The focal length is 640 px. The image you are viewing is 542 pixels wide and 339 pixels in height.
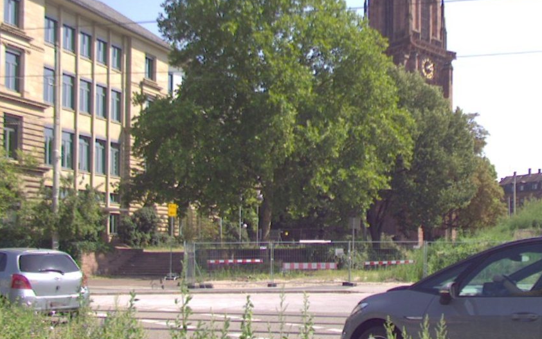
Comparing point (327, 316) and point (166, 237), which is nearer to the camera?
point (327, 316)

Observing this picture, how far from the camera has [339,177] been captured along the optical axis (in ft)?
126

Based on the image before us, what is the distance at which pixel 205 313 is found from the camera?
15.7m

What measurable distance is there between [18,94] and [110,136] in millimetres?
9729

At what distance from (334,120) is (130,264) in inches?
651

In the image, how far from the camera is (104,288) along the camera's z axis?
40.6ft

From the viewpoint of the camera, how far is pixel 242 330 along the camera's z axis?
12.4 m

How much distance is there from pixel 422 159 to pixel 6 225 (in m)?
28.7

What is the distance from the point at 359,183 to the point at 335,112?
4528 millimetres

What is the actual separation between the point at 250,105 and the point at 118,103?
19778 mm

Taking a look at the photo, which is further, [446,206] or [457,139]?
[457,139]

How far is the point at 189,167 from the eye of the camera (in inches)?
1458

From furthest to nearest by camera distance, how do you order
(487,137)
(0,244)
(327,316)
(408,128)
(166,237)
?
(487,137) → (166,237) → (408,128) → (0,244) → (327,316)

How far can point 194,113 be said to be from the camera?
125 feet

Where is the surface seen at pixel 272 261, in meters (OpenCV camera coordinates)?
(0.19, 6.17, 43.91)

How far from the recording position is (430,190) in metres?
46.6

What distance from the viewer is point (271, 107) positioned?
139ft

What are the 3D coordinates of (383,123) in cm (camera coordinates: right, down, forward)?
(711, -279, 4023)

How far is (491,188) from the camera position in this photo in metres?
70.8

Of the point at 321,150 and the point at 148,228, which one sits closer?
the point at 321,150

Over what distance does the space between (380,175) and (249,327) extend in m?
31.8

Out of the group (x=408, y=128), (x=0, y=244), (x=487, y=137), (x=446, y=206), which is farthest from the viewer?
(x=487, y=137)

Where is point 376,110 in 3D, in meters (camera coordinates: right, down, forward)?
(7.06, -3.79, 42.60)
